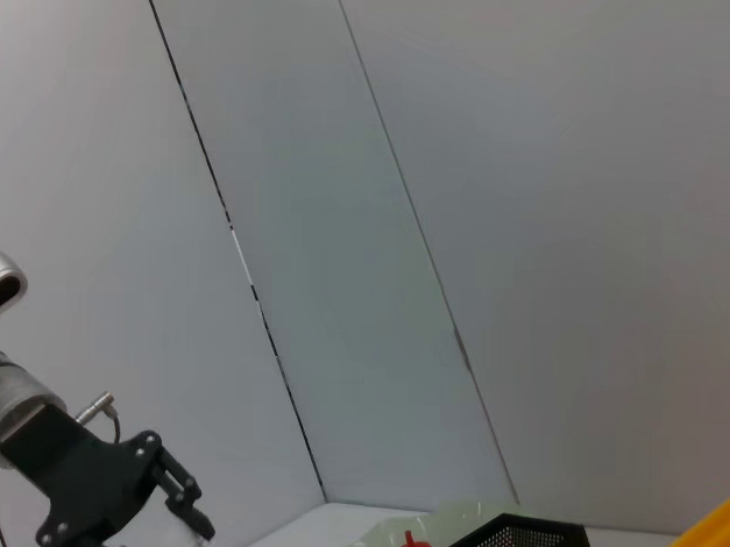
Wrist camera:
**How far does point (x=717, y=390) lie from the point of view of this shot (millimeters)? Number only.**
524

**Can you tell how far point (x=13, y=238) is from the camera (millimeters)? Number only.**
890

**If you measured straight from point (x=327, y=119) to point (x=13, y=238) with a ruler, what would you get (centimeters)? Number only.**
42.5

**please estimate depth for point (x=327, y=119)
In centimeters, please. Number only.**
80.4

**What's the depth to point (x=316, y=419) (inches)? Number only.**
39.7

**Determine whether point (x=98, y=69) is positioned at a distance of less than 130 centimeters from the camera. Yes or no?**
yes

